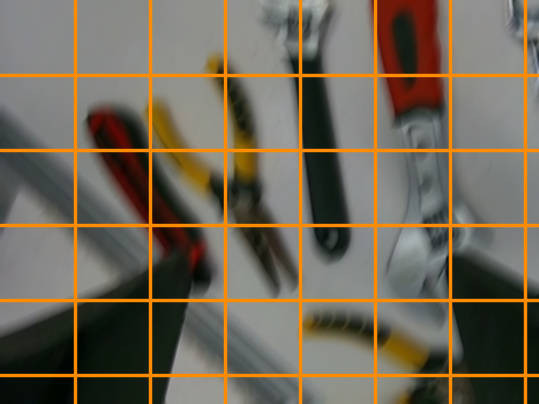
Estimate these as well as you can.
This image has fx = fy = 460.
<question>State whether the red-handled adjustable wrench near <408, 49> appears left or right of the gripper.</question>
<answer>right</answer>
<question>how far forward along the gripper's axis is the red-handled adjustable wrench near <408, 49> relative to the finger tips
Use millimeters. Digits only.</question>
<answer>141</answer>
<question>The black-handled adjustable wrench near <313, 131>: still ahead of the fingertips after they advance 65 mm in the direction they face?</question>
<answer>yes</answer>
